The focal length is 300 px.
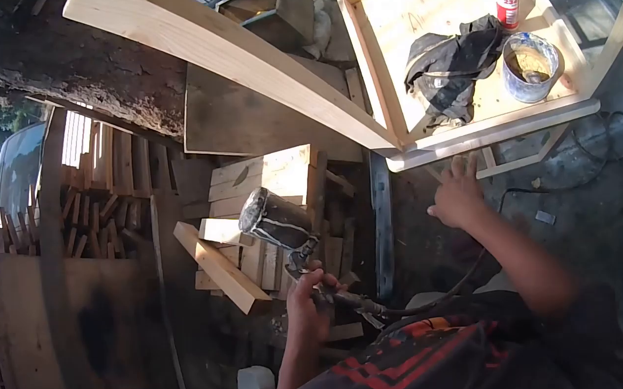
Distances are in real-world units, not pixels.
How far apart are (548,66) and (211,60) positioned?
0.718 m

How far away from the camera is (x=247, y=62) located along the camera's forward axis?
267mm

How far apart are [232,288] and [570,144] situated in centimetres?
153.3

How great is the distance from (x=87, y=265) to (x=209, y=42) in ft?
3.935

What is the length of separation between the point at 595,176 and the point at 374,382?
1490 mm

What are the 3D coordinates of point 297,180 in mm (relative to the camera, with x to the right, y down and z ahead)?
(-49, -49, 1089)

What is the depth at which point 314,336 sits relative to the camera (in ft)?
1.424

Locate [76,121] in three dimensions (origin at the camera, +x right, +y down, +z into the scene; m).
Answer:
(-1.601, -0.505, 1.563)

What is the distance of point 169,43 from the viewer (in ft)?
0.700

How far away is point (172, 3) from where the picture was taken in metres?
0.179

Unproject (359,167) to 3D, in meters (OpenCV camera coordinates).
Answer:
(0.247, -0.142, 1.566)

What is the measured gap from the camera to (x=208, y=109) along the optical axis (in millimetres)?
1139

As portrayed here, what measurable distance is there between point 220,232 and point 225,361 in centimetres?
63.4

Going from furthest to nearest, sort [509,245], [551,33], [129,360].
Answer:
1. [129,360]
2. [551,33]
3. [509,245]

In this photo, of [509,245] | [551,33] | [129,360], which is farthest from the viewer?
[129,360]

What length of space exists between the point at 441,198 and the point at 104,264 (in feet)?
4.230

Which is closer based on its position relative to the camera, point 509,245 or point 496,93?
point 509,245

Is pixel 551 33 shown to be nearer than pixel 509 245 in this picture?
No

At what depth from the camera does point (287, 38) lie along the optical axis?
142.6 centimetres

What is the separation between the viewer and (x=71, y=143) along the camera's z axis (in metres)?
1.605

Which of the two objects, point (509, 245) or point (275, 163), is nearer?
point (509, 245)

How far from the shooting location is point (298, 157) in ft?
3.714

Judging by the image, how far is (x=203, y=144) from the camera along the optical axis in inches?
41.62
